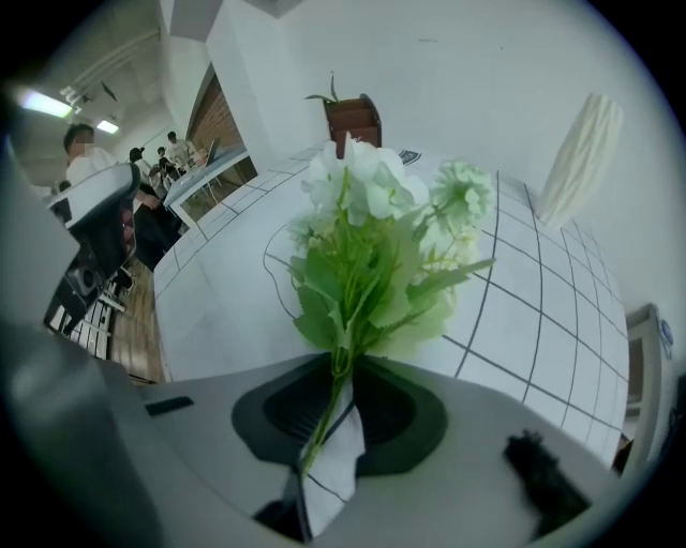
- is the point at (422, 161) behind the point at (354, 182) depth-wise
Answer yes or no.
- Yes.
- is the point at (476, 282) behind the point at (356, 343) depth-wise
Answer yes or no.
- Yes.
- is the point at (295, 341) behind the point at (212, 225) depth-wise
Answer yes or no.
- No.
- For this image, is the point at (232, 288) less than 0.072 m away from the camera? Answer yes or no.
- No.
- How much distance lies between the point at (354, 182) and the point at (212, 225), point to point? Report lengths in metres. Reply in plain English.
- roughly 0.289 m
